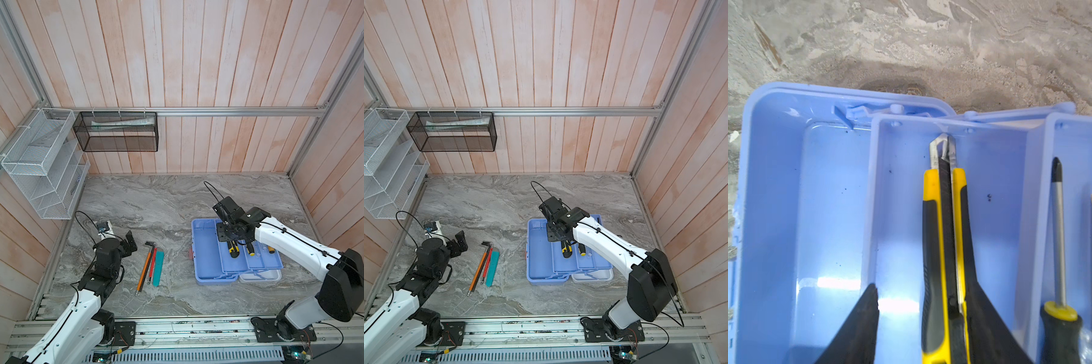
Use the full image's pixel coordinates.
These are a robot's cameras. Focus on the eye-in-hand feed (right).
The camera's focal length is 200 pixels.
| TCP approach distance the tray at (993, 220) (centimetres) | 4.7 |
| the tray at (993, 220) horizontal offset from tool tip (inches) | right: 2.1 |
